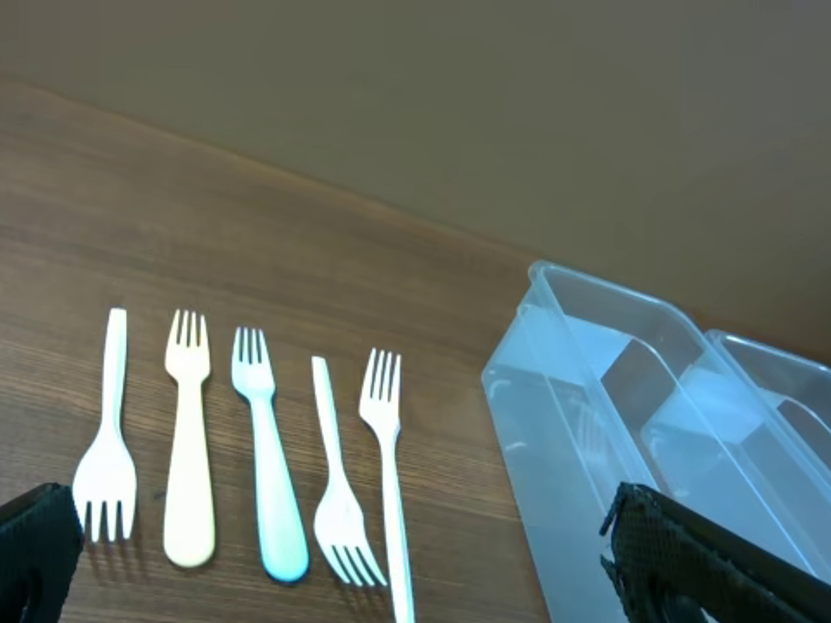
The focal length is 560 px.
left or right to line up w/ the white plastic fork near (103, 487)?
left
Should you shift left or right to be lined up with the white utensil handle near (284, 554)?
left
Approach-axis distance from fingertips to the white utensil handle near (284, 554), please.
111 mm
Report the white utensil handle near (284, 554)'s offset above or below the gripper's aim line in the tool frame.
down 140 mm
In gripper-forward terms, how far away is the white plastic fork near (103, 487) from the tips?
120 mm
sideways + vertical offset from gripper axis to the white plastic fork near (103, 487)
left 110 mm; down 108 mm
